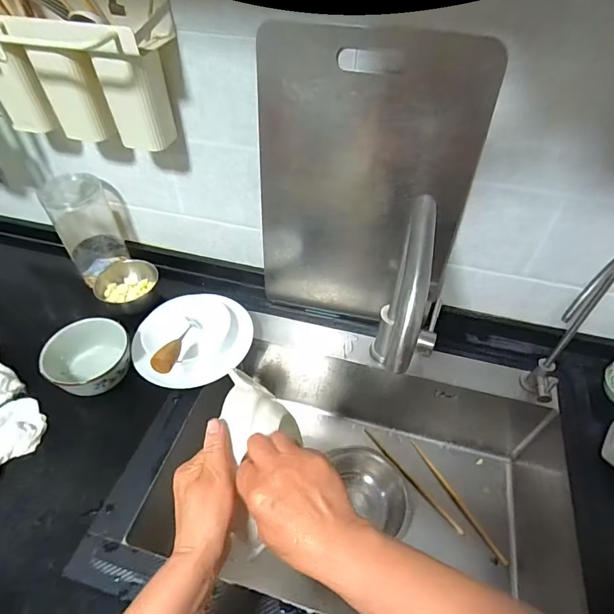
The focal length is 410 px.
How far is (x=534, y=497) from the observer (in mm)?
634

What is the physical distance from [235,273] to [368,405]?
372mm

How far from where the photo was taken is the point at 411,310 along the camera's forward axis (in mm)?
358

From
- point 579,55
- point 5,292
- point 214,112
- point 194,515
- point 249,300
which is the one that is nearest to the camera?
point 194,515

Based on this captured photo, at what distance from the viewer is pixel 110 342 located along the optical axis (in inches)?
27.19

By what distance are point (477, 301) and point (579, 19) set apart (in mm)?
396

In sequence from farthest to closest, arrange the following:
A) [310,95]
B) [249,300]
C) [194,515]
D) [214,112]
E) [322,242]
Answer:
[249,300] > [322,242] > [214,112] > [310,95] > [194,515]

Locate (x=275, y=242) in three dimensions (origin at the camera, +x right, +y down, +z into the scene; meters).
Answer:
(-0.053, -0.108, 0.692)

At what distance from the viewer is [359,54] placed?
1.613 ft

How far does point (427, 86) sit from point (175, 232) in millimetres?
506

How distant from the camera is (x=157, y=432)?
60.9 centimetres

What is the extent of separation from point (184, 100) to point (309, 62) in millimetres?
202

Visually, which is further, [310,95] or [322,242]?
[322,242]

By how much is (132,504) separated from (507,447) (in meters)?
0.649

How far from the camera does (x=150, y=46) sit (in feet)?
1.682

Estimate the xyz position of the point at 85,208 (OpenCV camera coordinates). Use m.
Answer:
(-0.375, -0.167, 0.696)

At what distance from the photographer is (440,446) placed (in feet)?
2.566

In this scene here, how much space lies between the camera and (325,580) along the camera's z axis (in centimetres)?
30.3

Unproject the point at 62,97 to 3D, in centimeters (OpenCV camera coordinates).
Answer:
(-34.3, -29.4, 57.7)

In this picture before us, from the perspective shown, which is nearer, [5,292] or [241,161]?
[241,161]

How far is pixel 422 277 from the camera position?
1.216ft

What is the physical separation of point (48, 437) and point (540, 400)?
736 millimetres

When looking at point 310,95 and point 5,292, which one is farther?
point 5,292
